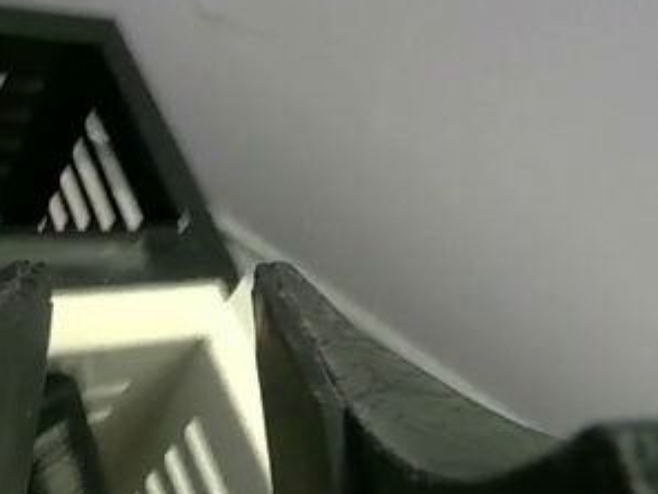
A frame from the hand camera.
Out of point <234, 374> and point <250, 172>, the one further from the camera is point <250, 172>.
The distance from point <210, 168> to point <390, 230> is 10.1 cm.
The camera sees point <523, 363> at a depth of 47.1 cm.
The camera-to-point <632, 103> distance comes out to 38.6 cm.
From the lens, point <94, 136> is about 25.3 cm away.
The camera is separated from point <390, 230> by 45.4 cm.
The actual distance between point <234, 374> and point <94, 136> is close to 9.8 cm.
